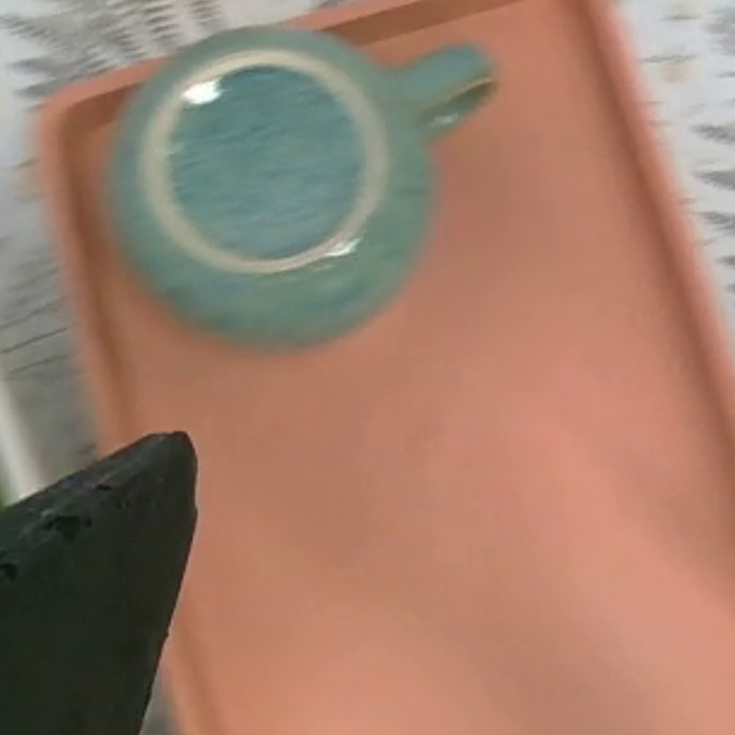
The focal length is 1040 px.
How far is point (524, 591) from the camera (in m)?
0.392
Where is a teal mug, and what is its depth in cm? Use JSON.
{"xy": [263, 186], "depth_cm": 31.7}
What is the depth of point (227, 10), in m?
0.428
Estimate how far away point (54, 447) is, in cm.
39.9
